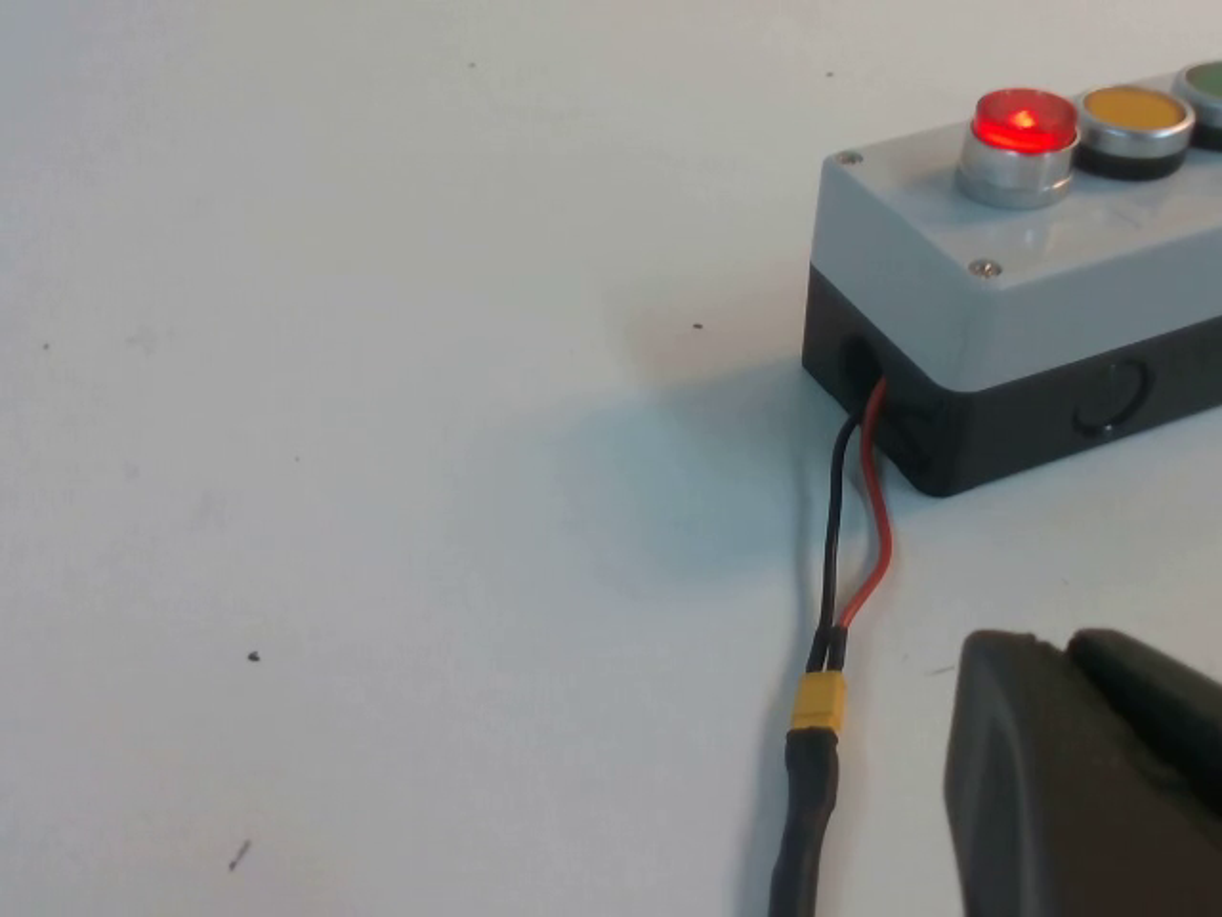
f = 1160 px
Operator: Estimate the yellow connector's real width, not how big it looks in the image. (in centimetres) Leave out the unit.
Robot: 1.0
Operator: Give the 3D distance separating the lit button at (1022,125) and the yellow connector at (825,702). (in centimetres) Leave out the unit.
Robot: 14.2
